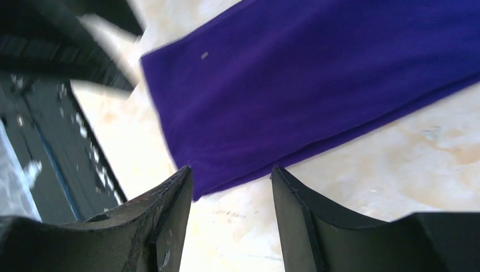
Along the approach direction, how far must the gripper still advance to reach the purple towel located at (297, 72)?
8.6 cm
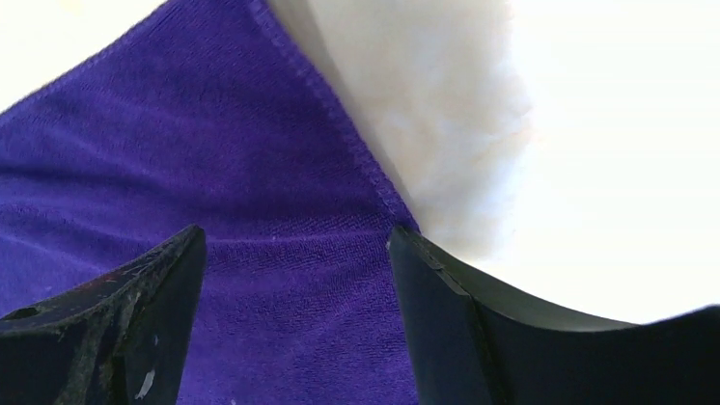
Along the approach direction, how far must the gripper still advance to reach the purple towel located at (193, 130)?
4.7 cm
